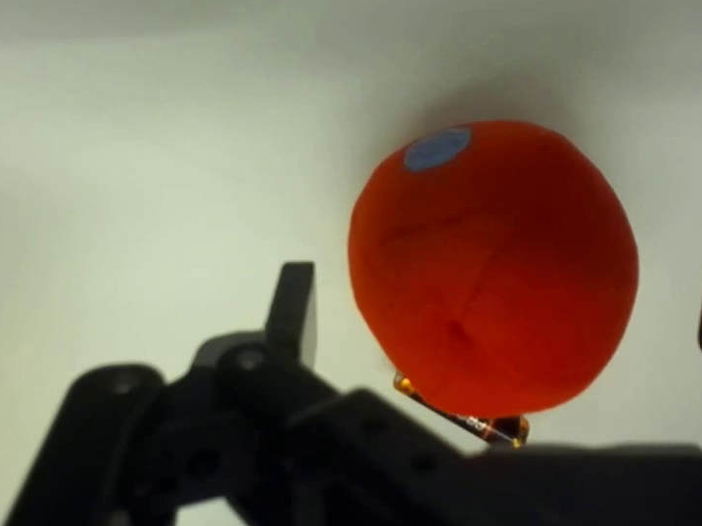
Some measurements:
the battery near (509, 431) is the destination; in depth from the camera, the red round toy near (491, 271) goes farther
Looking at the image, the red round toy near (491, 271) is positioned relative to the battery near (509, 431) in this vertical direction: up.
